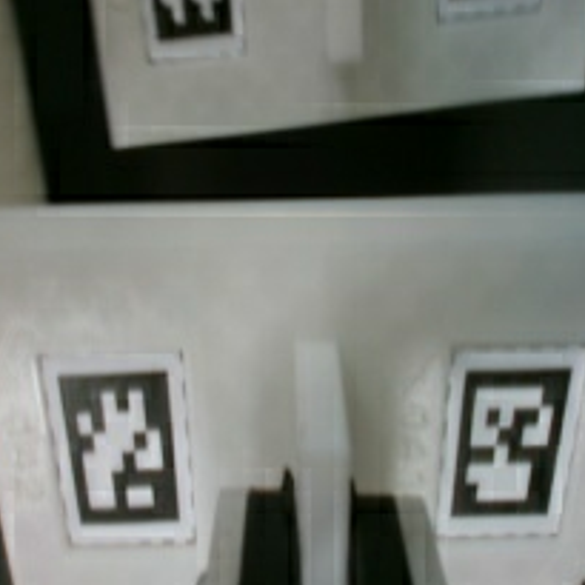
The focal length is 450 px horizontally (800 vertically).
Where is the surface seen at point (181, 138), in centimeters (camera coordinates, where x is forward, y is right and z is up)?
(12.2, -3.0, 2.3)

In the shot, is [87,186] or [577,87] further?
[87,186]

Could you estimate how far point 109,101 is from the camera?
12.0cm

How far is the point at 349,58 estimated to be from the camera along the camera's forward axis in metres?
0.10

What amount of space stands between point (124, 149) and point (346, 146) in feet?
0.22

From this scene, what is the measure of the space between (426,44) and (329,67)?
25 mm

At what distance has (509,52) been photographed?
0.12m

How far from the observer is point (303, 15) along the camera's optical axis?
11.3 centimetres

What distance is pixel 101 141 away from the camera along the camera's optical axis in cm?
13.5

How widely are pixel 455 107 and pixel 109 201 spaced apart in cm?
10.5

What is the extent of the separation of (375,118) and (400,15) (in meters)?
0.02

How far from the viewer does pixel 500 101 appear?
0.423 ft

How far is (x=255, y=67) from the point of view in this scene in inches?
4.60

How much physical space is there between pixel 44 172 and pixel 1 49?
0.076ft

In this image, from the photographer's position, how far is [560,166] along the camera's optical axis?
0.13 m

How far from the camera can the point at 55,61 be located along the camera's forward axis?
129 millimetres

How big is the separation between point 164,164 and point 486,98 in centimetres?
9.1

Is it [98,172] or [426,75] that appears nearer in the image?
[426,75]

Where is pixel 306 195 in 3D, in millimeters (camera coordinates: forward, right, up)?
(137, 4, 17)

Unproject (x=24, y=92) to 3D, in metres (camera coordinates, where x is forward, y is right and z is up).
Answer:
(0.130, -0.077, 0.032)
